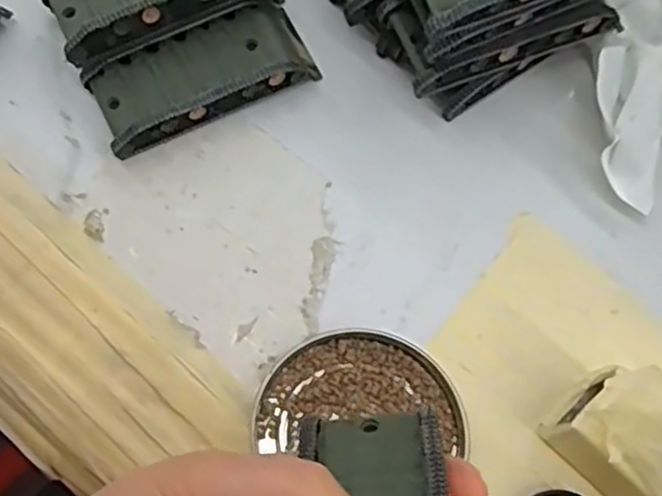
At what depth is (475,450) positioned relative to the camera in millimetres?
279

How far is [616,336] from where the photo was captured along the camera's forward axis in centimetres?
30.0

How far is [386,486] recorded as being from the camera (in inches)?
8.17

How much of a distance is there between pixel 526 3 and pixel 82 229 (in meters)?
0.199

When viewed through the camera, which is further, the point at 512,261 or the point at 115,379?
the point at 512,261

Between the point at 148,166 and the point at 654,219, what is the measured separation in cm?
21.8

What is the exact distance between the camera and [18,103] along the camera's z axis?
0.322m

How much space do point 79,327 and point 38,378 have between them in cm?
2.5

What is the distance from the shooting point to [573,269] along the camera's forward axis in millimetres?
312

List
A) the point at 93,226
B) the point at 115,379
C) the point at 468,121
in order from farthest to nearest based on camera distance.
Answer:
1. the point at 468,121
2. the point at 93,226
3. the point at 115,379

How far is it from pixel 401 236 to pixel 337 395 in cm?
7.4

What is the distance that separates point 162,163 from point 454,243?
0.130m

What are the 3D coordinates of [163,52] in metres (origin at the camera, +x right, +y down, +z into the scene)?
(-0.075, -0.086, 0.321)

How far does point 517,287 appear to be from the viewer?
0.304 meters

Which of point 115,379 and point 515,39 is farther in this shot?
point 515,39

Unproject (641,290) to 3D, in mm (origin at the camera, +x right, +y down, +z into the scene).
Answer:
(127, 18, 313)

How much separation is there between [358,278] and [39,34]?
0.622 feet

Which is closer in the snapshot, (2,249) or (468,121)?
(2,249)

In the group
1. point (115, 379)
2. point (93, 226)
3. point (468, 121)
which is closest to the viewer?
point (115, 379)

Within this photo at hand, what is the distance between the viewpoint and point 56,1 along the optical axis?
31.5 centimetres

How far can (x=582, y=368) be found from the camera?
0.958 feet

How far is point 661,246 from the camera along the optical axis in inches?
12.61

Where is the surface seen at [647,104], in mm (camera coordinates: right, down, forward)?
(129, -58, 317)
